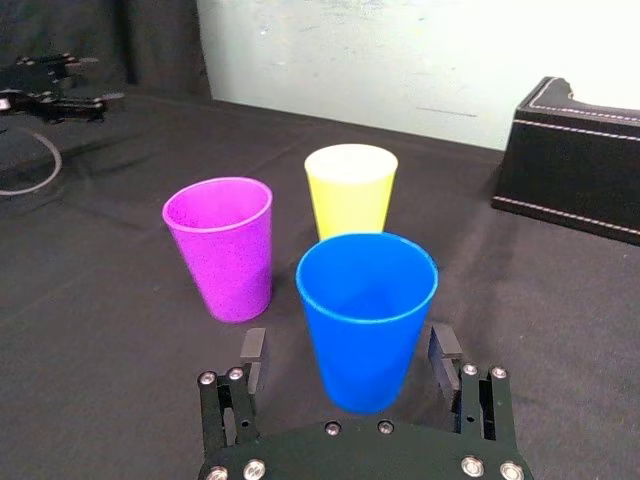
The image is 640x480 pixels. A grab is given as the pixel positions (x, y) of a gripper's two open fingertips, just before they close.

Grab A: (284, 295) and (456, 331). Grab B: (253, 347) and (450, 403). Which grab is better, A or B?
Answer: A

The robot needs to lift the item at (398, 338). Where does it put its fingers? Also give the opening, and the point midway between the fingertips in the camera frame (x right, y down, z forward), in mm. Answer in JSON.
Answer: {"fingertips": [[279, 310], [451, 321]], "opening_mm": 85, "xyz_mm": [20, 34, 195]}

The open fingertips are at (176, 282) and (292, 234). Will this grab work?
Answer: Yes

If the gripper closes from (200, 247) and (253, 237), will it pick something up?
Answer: No

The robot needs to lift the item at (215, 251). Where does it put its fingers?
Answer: [[157, 256], [292, 229]]

